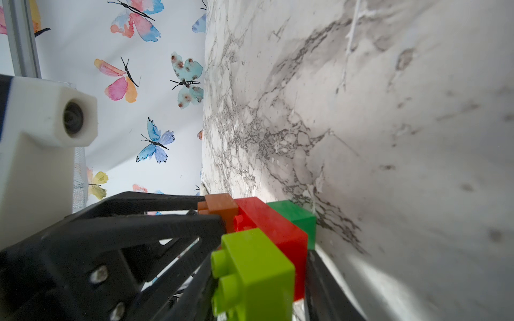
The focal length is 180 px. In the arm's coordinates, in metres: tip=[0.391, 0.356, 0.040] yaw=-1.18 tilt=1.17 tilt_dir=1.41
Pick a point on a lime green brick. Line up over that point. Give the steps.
Lime green brick: at (254, 271)
Where the gripper would land: (307, 250)
Offset right in the image ≈ 0.029 m, ignoring height (the point only appears left of the landing spot because of the viewpoint)
Offset up in the image ≈ 0.014 m, ignoring height (the point only appears below the landing spot because of the viewpoint)
Image right, in the arm's axes = (cos(yaw), sin(yaw)) = (cos(-1.18), sin(-1.18)) = (0.381, -0.925)
Image up, in the arm's axes = (-sin(yaw), cos(yaw)) = (0.925, 0.381)
Move = offset right * image right + offset up * image up = 0.029 * (0.381, -0.925) + 0.014 * (0.925, 0.381) = (0.024, -0.021) m
New position = tip + move = (0.391, 0.356) + (0.024, -0.021) = (0.415, 0.335) m
Length of the move = sqrt(0.024^2 + (-0.021)^2) = 0.032 m
Lined up before the move (within 0.02 m)? 0.032 >= 0.02, so no
